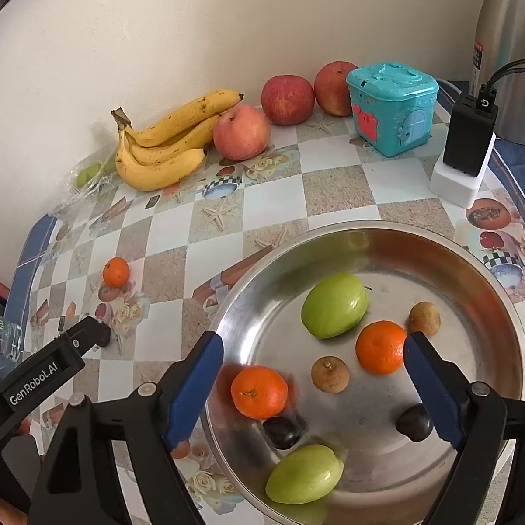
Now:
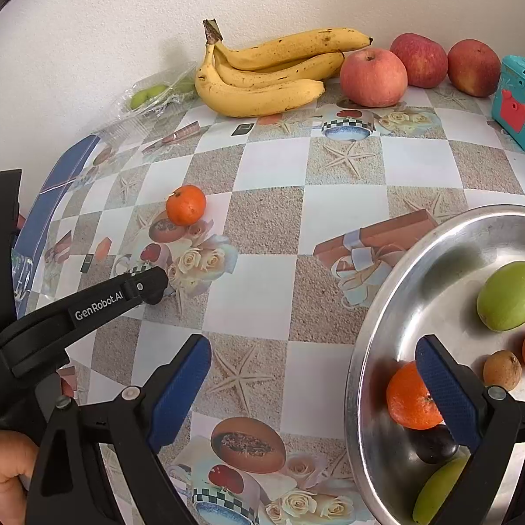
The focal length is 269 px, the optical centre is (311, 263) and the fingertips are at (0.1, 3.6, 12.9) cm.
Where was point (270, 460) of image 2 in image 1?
[181, 447]
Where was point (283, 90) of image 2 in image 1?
[173, 164]
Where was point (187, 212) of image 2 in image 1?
[116, 278]
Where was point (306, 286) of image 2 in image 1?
[188, 321]
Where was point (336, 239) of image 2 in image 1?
[205, 283]
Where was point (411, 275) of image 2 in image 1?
[237, 304]
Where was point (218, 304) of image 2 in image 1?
[141, 342]
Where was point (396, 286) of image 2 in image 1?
[224, 315]
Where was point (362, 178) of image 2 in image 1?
[226, 229]
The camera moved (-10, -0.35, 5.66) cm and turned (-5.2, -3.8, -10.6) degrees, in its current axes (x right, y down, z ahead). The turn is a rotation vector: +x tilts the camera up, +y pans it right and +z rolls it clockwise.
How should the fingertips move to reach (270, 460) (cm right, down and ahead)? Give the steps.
Same point in image 1: (181, 447)
Lens distortion: too large to triangulate
Depth by eye ≈ 13.4 cm
Right of the camera ≈ -2.5 cm
Down from the camera ≈ 12.4 cm
Offset = (right, down, depth) - fingertips = (-2.5, 12.4, 13.4) - (0.1, 3.6, 12.9) = (-2.6, 8.8, 0.5) cm
If I closed now, would that point be between the fingertips? no
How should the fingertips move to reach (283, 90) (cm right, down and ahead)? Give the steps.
Same point in image 1: (173, 164)
Lens distortion: too large to triangulate
Depth by eye ≈ 23.6 cm
Right of the camera ≈ -2.9 cm
Down from the camera ≈ -18.0 cm
Offset = (right, down, depth) - fingertips = (-2.9, -18.0, 23.6) - (0.1, 3.6, 12.9) = (-3.0, -21.6, 10.7) cm
If I closed now, would that point be between the fingertips? no
